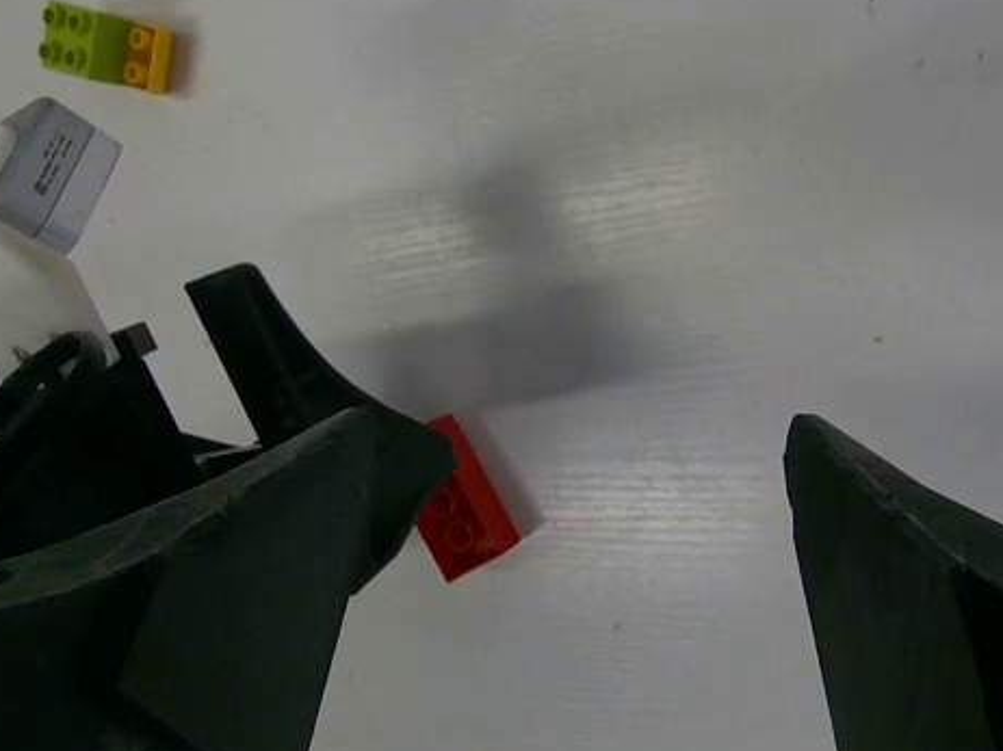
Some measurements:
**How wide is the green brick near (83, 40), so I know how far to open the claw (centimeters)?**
The green brick near (83, 40): about 3.6 cm.

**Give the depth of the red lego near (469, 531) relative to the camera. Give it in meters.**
Maybe 0.358 m.

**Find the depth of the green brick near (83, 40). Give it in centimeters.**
Its depth is about 38.6 cm.

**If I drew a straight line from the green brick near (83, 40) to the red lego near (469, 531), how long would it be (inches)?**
It's about 11.2 in.

